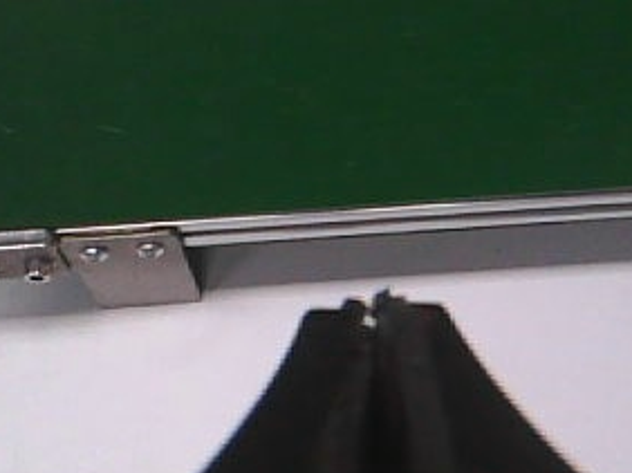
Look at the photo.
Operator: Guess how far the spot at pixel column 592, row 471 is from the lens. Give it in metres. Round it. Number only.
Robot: 0.36
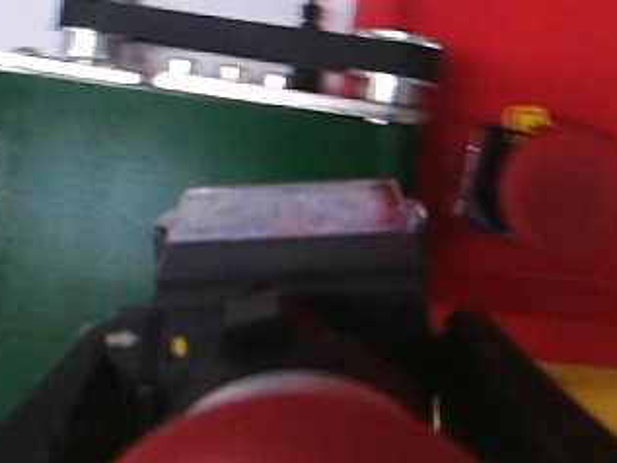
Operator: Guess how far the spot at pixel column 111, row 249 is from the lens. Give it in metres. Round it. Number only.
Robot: 0.27
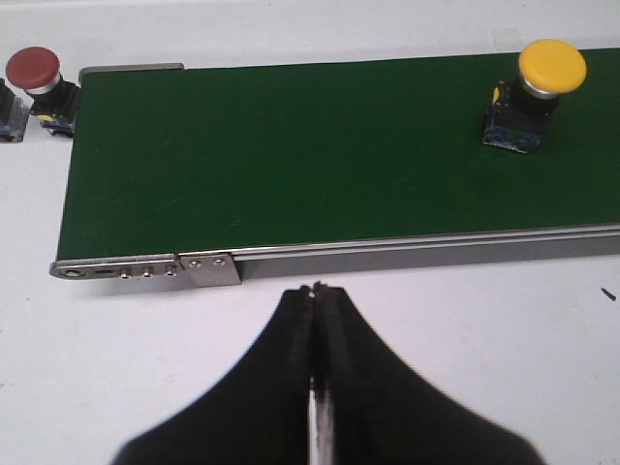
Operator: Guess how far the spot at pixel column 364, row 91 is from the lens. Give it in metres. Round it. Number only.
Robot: 0.36
